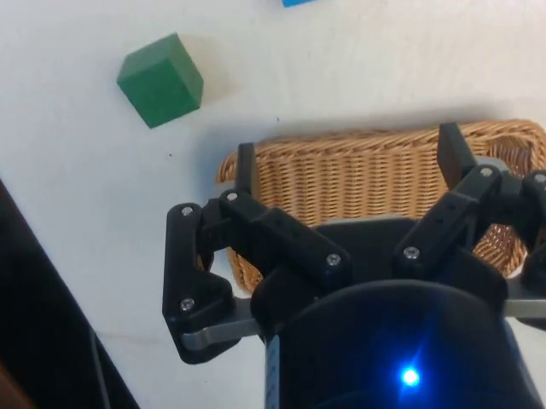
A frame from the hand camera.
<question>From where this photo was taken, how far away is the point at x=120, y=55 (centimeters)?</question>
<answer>It's 45 cm away.</answer>
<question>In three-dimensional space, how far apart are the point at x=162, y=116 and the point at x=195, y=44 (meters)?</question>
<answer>approx 0.07 m</answer>
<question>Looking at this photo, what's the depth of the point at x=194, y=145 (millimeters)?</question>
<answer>That's 513 mm.</answer>
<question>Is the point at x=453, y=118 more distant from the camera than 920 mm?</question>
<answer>no</answer>
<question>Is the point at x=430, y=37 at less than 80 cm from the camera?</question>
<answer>yes</answer>
